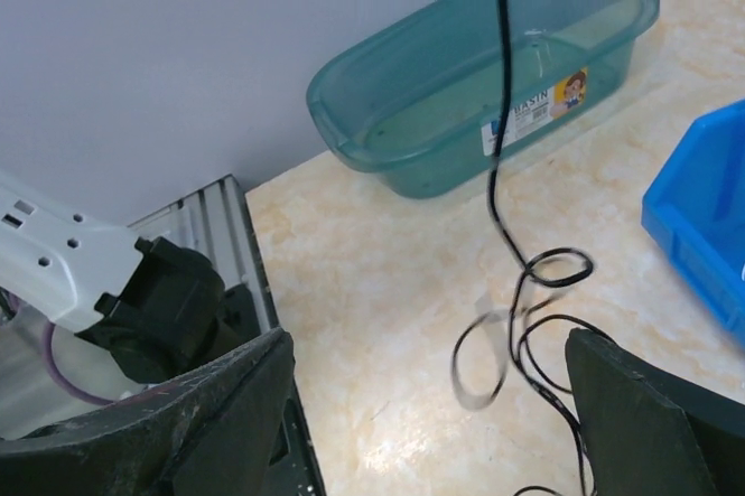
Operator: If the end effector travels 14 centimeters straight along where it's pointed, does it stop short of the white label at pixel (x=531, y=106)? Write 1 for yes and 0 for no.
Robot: 1
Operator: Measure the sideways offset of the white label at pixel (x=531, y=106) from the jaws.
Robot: Best guess: 8.8 centimeters right.
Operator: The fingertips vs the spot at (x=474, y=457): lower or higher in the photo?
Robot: In the photo, the fingertips appear higher than the spot at (x=474, y=457).
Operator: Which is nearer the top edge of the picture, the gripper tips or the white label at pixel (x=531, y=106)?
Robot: The white label at pixel (x=531, y=106) is closer to the top edge than the gripper tips.
